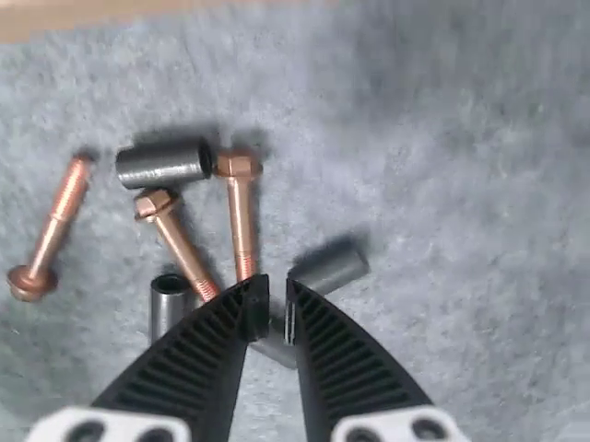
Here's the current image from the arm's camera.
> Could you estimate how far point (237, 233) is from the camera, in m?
0.180 meters
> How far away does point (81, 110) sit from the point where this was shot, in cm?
17.1 centimeters
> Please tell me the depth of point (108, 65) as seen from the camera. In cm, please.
16.4 centimeters
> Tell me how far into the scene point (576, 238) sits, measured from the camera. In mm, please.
186 millimeters
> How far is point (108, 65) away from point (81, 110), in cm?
2.2 centimeters
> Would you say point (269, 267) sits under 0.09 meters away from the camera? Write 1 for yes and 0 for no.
0
